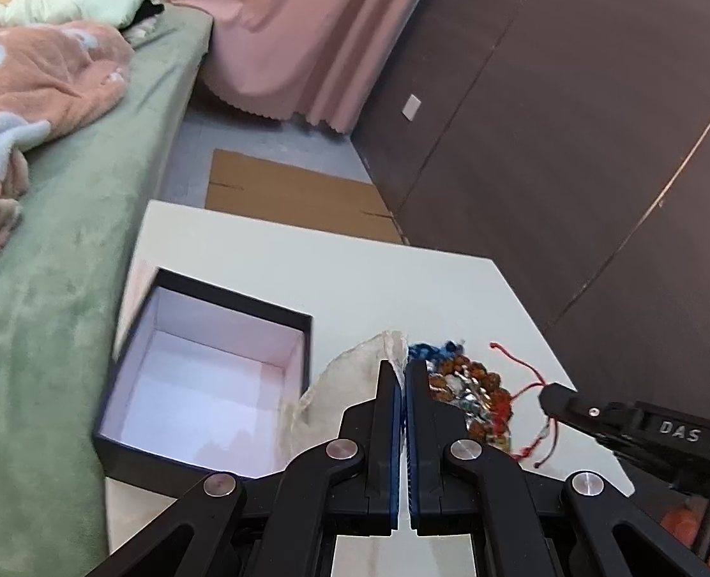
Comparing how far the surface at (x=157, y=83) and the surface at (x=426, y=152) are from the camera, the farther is the surface at (x=426, y=152).
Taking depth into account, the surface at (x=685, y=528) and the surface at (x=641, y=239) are 65 centimetres apart.
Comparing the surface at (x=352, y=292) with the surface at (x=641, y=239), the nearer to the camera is the surface at (x=352, y=292).
